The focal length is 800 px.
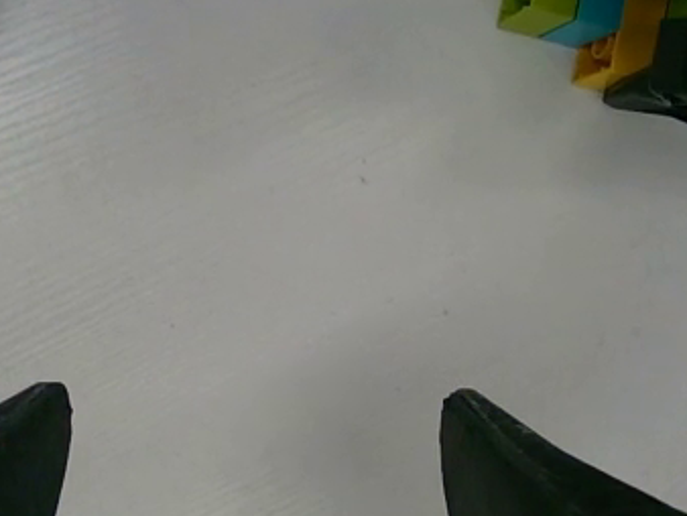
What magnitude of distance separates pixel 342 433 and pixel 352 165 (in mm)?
115

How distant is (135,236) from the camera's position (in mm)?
317

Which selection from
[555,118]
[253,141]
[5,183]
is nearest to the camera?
[5,183]

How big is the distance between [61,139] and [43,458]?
0.206 m

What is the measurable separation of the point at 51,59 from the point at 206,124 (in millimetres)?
65

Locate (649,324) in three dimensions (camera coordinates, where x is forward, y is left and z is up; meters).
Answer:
(0.378, -0.141, -0.031)

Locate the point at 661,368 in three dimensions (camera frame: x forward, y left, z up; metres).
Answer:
(0.381, -0.148, -0.052)

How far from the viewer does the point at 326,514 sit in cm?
34.1

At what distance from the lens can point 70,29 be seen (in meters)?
0.309

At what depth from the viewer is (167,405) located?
323 mm

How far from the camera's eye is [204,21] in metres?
0.322

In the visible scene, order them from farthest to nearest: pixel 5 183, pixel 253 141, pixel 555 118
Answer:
1. pixel 555 118
2. pixel 253 141
3. pixel 5 183

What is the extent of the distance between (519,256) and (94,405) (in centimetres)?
19.4

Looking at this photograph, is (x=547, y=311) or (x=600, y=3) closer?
(x=600, y=3)

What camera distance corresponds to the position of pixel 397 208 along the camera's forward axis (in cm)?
34.5

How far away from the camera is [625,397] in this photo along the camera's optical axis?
37.6cm

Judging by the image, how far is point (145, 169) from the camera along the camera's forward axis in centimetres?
31.8

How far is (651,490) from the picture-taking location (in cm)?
38.2

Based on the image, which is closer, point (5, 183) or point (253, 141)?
point (5, 183)

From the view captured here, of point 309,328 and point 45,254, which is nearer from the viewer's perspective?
point 45,254

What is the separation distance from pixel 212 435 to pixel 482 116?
17.9 centimetres

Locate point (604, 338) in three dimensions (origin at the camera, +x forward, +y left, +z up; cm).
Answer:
(37.3, -11.9, -3.7)

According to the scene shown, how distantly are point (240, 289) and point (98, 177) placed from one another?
7.3 centimetres
